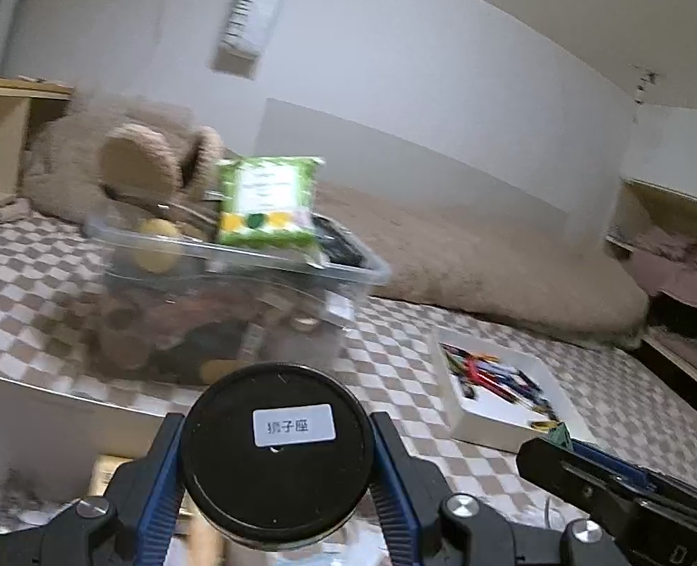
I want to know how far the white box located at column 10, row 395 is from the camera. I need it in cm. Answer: 22.7 centimetres
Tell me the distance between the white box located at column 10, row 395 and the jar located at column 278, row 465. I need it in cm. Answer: 25.8 centimetres
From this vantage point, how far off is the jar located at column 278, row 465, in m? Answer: 0.094 metres
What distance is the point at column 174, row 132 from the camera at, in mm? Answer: 1038 millimetres
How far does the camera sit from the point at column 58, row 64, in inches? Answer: 39.1 inches
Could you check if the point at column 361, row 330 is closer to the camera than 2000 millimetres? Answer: yes
